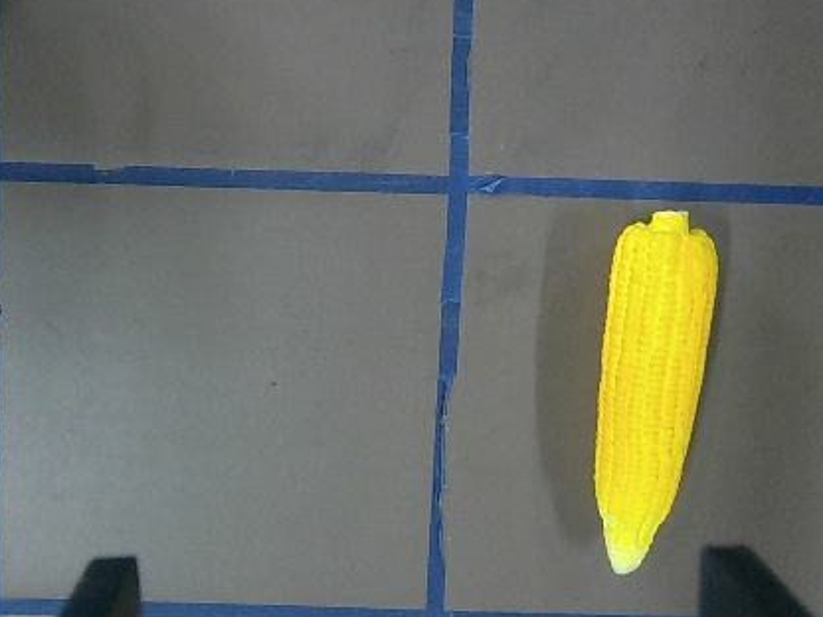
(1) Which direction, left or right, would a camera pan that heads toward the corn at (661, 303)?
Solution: right
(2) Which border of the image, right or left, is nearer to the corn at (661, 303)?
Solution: right
